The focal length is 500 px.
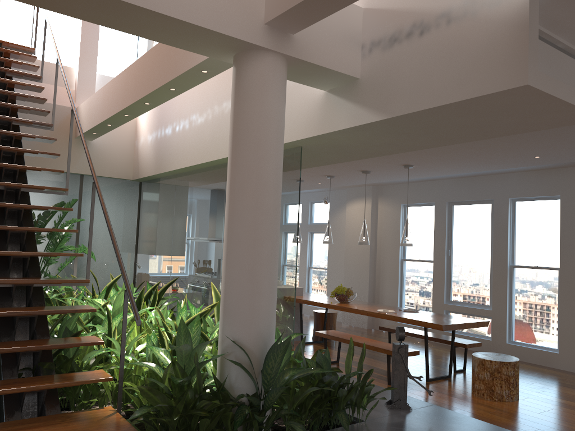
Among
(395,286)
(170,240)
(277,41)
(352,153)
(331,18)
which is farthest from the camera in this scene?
(395,286)

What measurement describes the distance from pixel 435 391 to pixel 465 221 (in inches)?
138

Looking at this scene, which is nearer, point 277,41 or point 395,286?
point 277,41

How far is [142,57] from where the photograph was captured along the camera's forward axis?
14.5ft

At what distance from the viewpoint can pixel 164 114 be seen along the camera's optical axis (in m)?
5.94

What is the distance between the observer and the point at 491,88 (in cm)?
248

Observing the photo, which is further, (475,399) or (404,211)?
(404,211)

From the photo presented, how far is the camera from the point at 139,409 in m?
2.55

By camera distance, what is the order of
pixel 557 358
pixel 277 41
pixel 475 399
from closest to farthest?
pixel 277 41 < pixel 475 399 < pixel 557 358

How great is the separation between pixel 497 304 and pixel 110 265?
5.56 m

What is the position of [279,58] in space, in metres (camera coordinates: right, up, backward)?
(-0.05, 0.91, -2.89)

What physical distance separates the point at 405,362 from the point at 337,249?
270 inches

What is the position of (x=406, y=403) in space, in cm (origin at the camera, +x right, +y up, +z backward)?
(83, -131, -347)

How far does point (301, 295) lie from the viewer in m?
7.89

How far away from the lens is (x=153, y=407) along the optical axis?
7.92 feet

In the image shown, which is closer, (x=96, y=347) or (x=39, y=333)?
(x=39, y=333)

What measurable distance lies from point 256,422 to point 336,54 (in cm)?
221

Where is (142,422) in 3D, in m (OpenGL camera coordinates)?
(-0.72, -1.04, -2.49)

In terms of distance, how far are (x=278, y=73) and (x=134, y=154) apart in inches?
169

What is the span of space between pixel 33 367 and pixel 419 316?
14.2 ft

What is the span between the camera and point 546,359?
6.78 metres

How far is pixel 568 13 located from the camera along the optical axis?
2533mm

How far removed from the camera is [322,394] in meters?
3.10
